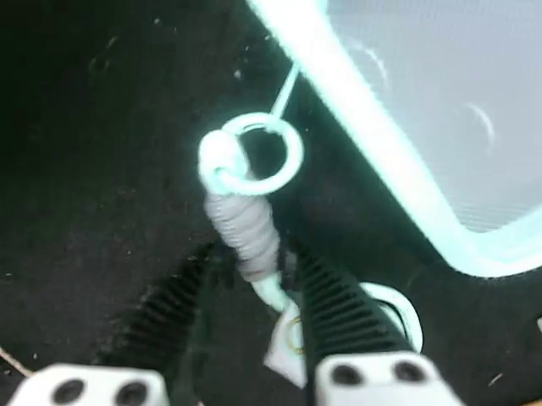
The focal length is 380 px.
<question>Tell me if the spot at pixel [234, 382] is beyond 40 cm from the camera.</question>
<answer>No</answer>
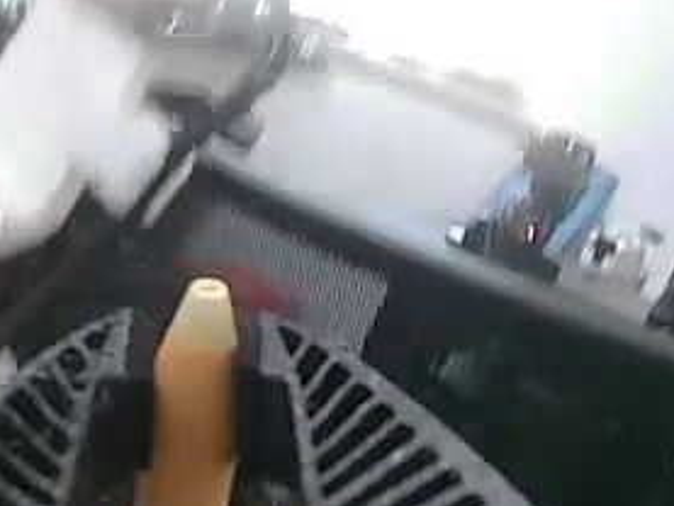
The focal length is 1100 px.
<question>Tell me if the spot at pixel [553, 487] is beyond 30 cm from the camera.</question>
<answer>Yes</answer>
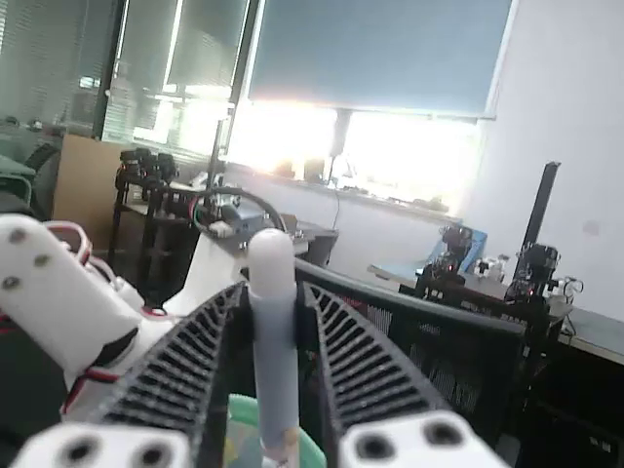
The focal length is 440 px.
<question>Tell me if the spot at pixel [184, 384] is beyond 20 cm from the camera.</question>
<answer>No</answer>
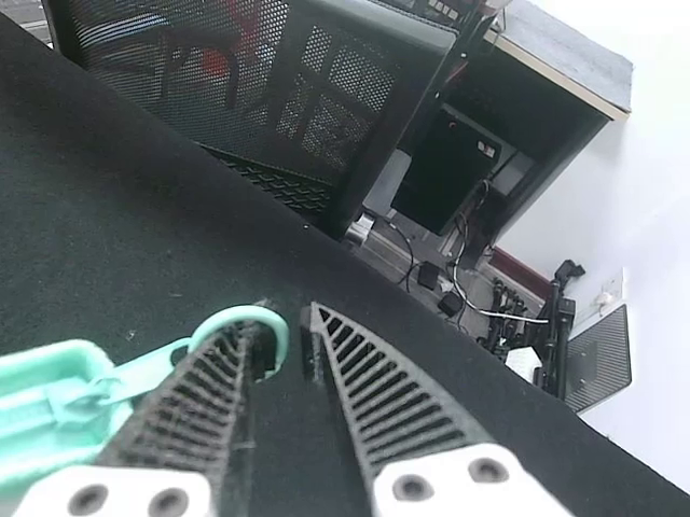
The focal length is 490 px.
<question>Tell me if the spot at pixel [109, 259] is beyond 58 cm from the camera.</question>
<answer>No</answer>
